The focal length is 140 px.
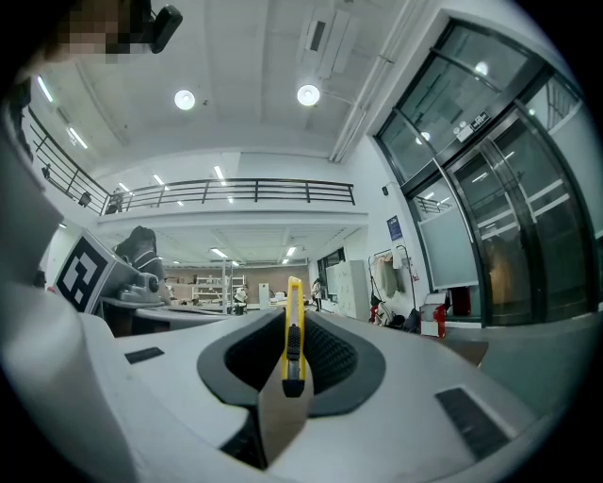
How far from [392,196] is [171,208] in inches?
188.85

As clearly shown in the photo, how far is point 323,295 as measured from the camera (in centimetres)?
635.4

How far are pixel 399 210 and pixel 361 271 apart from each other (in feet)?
5.698

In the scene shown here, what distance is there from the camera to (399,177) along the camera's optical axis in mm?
2655

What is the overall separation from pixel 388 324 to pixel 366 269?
1.501 metres

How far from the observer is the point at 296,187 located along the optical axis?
3.547 m

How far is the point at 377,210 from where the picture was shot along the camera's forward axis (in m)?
3.015

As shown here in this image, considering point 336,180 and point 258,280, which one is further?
point 258,280

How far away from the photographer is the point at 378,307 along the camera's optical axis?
238.6 cm

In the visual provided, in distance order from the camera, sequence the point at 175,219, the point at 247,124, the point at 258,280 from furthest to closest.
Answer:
the point at 258,280, the point at 247,124, the point at 175,219

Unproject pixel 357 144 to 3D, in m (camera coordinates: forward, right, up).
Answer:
(3.468, 1.739, 2.764)

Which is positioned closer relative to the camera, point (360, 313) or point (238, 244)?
point (360, 313)

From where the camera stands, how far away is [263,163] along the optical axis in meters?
3.747

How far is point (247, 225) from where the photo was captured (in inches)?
113.49

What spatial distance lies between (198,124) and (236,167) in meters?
2.225

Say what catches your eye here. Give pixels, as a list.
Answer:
- utility knife (292,339)

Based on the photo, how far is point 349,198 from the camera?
3784 mm

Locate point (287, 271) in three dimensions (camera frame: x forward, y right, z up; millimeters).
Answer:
(6939, -442, -1470)
